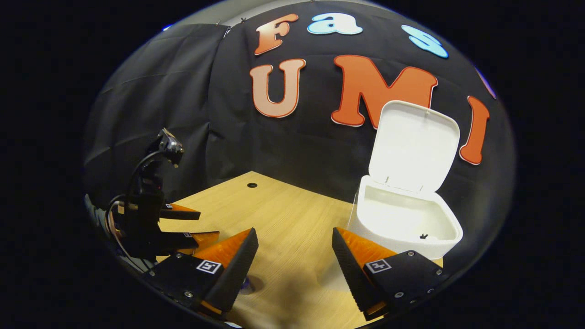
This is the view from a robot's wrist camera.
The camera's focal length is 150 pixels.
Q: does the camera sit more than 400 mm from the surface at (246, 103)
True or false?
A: true
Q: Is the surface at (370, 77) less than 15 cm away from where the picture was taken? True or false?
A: false
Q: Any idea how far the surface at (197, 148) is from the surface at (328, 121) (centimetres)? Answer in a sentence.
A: The surface at (197, 148) and the surface at (328, 121) are 64.9 cm apart.
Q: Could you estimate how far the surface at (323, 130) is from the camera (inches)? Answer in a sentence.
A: The camera sees the surface at (323, 130) at a depth of 20.3 in.
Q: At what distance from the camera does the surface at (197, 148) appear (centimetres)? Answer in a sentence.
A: The surface at (197, 148) lies at roughly 63.7 cm from the camera.
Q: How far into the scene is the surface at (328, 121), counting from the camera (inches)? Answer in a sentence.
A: Relative to the camera, the surface at (328, 121) sits at a depth of 19.3 in.
